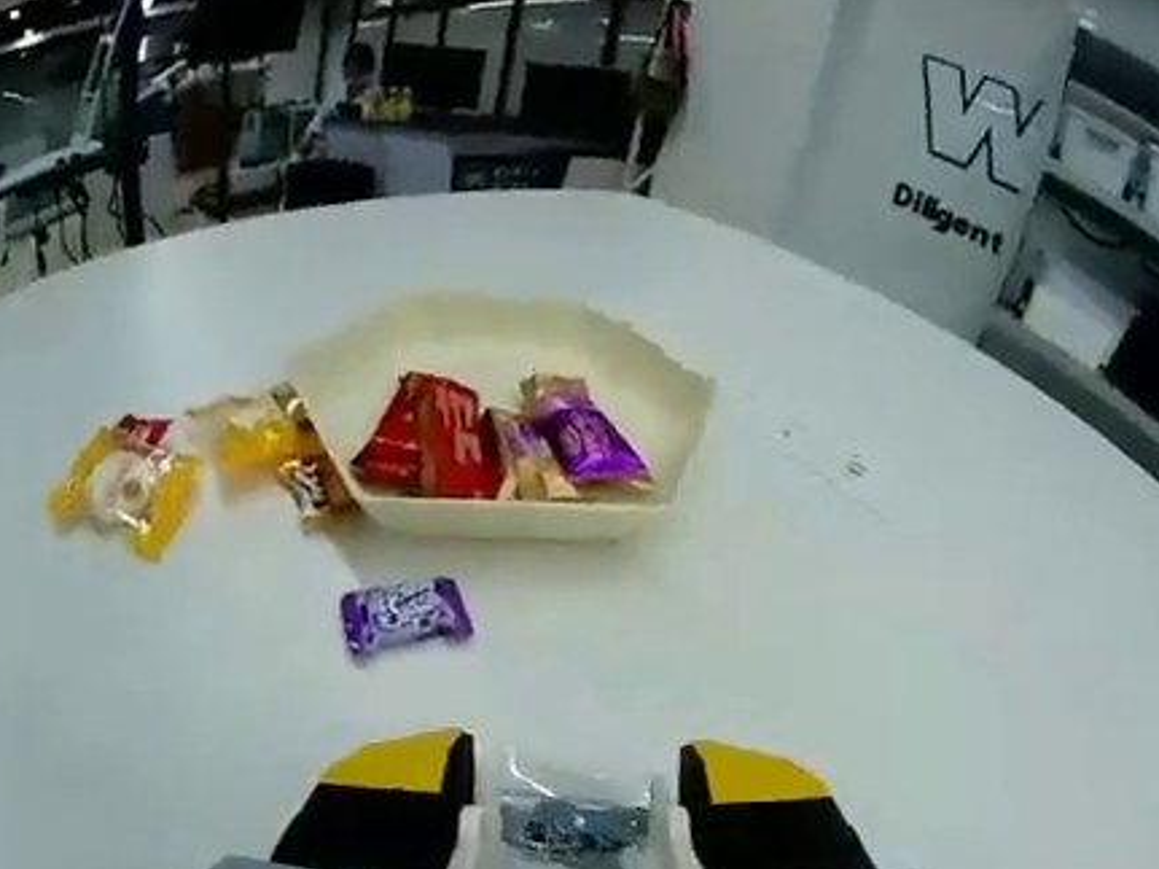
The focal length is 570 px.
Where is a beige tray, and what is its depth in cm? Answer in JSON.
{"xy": [485, 343], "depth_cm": 35.2}
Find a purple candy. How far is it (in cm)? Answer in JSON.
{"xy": [388, 617], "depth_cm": 18.6}
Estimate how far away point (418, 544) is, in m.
0.223
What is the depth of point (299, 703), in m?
0.159
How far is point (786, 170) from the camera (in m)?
2.000
